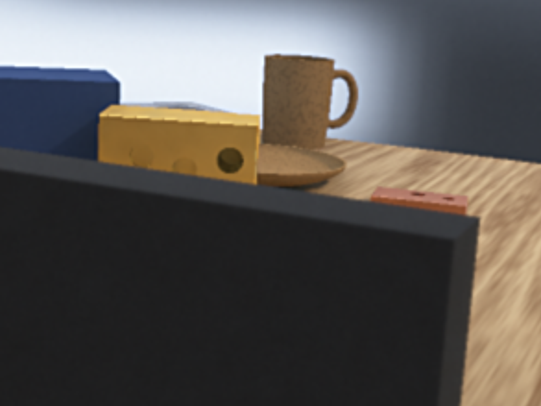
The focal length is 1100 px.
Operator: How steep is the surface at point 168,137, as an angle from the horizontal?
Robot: 90 deg
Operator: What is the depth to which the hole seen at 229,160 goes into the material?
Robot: 4.0 cm
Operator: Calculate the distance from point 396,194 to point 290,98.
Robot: 26.8 cm
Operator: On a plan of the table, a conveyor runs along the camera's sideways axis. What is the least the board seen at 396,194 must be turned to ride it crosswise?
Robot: 78 deg
